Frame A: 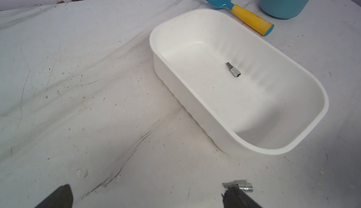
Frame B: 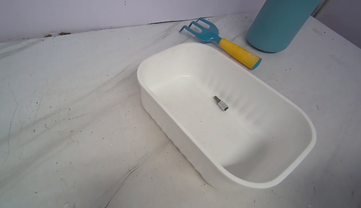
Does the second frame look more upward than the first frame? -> yes
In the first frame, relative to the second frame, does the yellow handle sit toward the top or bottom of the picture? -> top
